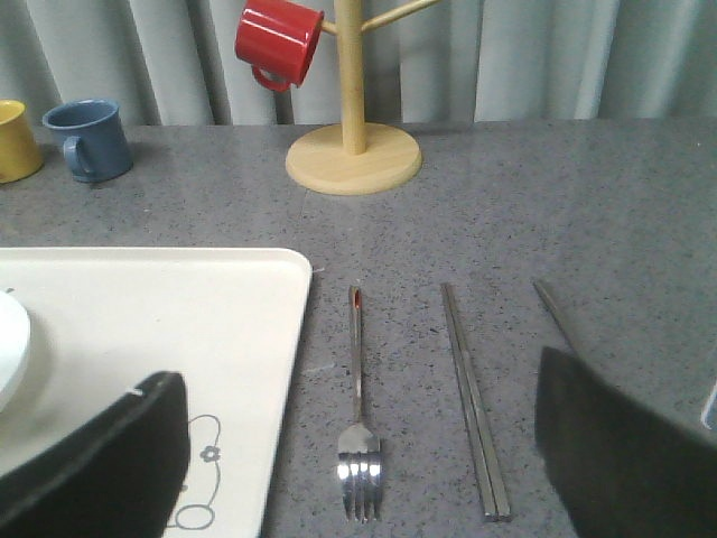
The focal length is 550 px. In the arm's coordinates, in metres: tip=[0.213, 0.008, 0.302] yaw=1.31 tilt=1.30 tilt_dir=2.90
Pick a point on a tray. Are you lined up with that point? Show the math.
Tray: at (120, 314)
Spot straight below the gripper: below the image
Offset right in the image ≈ -0.199 m
Offset up in the image ≈ 0.243 m
Image right, in the arm's axes = (cos(yaw), sin(yaw)) = (cos(1.31), sin(1.31)) = (0.258, 0.966)
Image up, in the arm's axes = (-sin(yaw), cos(yaw)) = (-0.966, 0.258)
Move = offset right × image right + offset up × image up = -0.199 × (0.258, 0.966) + 0.243 × (-0.966, 0.258) = (-0.286, -0.130) m
Goal = tip + move = (0.213, 0.008) + (-0.286, -0.130) = (-0.073, -0.122) m
Distance to move = √((-0.286)² + (-0.130)²) = 0.314 m
Lined up (within 0.02 m)? 0.314 ≥ 0.02, so no
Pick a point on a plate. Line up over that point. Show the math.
Plate: at (18, 344)
Spot straight below the gripper: below the image
Offset right in the image ≈ -0.256 m
Offset up in the image ≈ 0.205 m
Image right, in the arm's axes = (cos(yaw), sin(yaw)) = (cos(1.31), sin(1.31)) = (0.258, 0.966)
Image up, in the arm's axes = (-sin(yaw), cos(yaw)) = (-0.966, 0.258)
Move = offset right × image right + offset up × image up = -0.256 × (0.258, 0.966) + 0.205 × (-0.966, 0.258) = (-0.264, -0.194) m
Goal = tip + move = (0.213, 0.008) + (-0.264, -0.194) = (-0.051, -0.186) m
Distance to move = √((-0.264)² + (-0.194)²) = 0.328 m
Lined up to begin with (within 0.02 m)? 0.328 ≥ 0.02, so no
